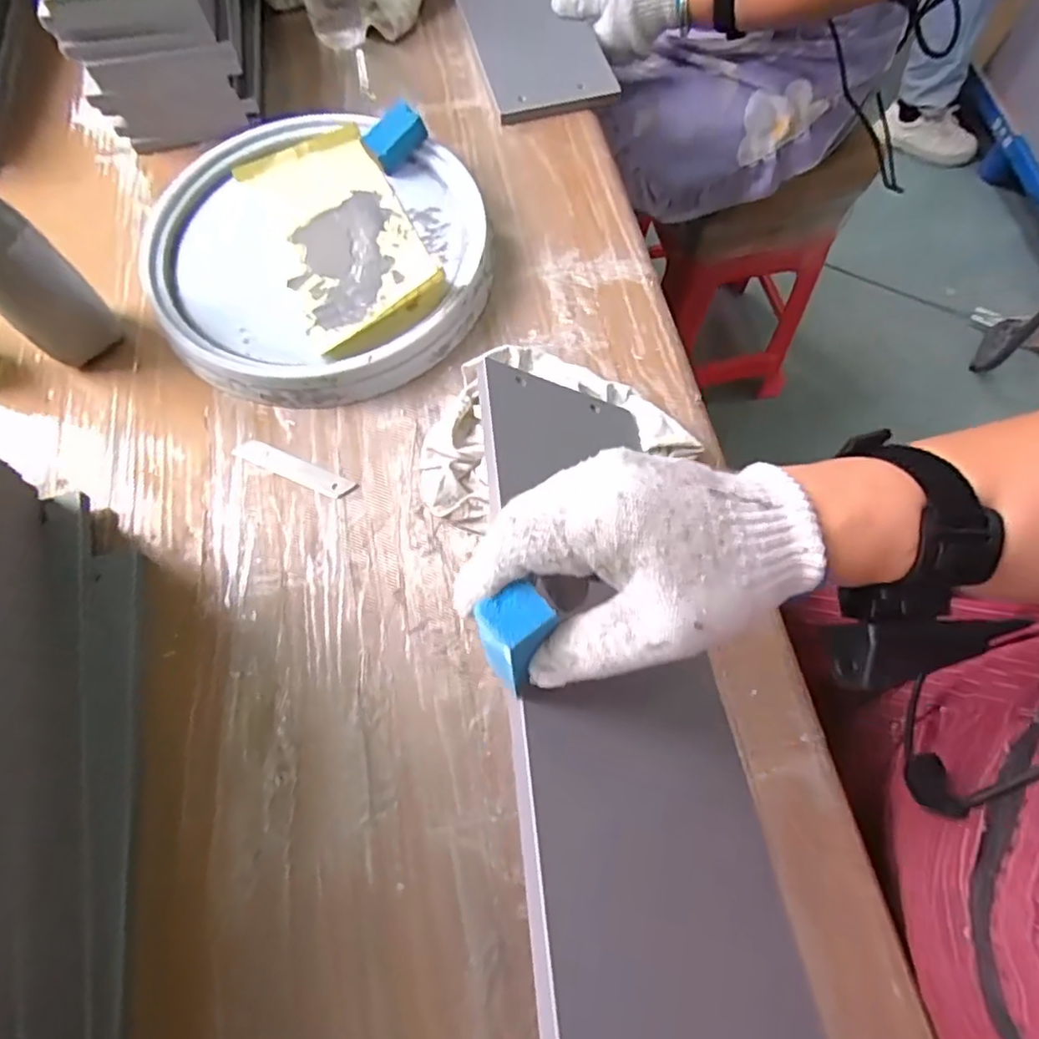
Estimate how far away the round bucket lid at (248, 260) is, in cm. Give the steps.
Edges: (139, 260), (490, 260)
Real span ≈ 30.8 cm
Apparent span = 490 - 139 = 351 px
Focal length ≈ 610 px
Distance from the camera = focal length · real span / apparent span = 610 · 30.8 / 351 = 53.5 cm
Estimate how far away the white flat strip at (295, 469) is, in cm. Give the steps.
Edges: (237, 445), (350, 493)
Real span ≈ 9.6 cm
Apparent span = √((350 - 237)² + (493 - 445)²) = 123 px
Distance from the camera = focal length · real span / apparent span = 610 · 9.6 / 123 = 47.6 cm
